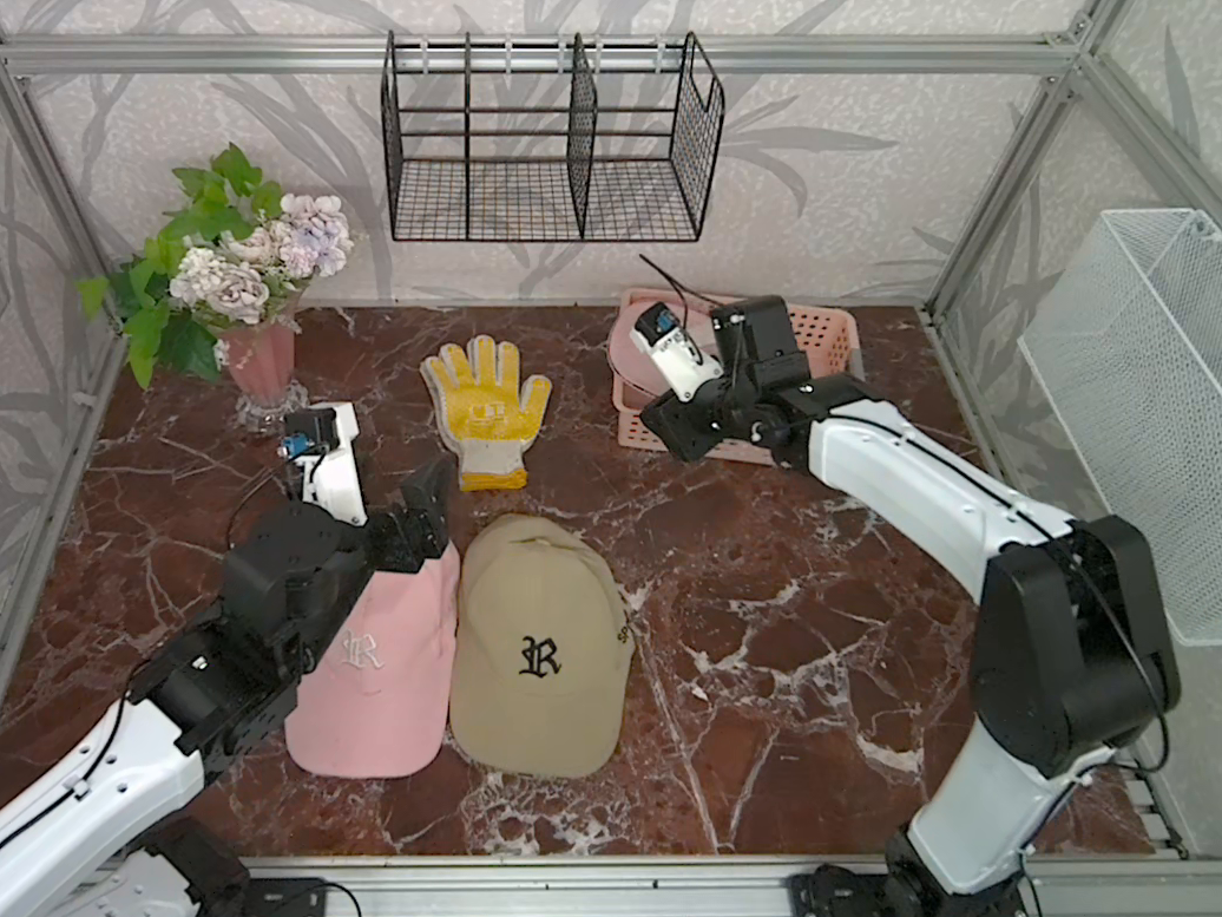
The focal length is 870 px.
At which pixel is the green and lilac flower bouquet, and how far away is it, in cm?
(227, 273), 84.3 cm
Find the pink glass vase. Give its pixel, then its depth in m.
(271, 399), 1.071 m
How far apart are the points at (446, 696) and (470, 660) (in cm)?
4.2
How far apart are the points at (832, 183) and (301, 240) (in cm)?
69.1
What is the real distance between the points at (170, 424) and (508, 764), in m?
0.596
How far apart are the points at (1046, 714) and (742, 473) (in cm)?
58.4
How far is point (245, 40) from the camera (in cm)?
95.9
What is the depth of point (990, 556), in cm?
50.6
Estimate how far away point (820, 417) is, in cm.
64.9
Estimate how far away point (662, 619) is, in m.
0.933
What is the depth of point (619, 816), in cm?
81.0
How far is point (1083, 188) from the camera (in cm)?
99.0
